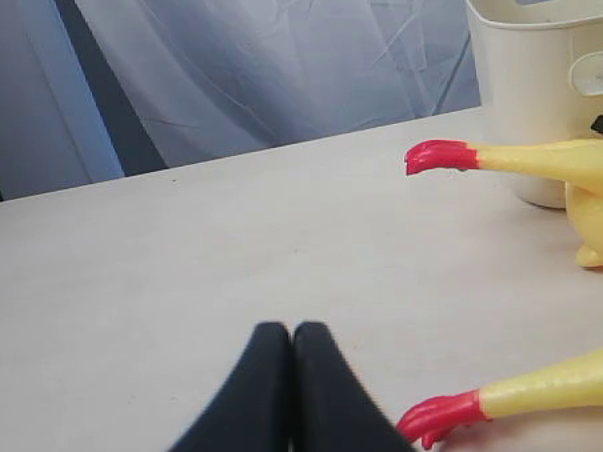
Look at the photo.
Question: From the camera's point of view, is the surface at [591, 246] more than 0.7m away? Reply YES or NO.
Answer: NO

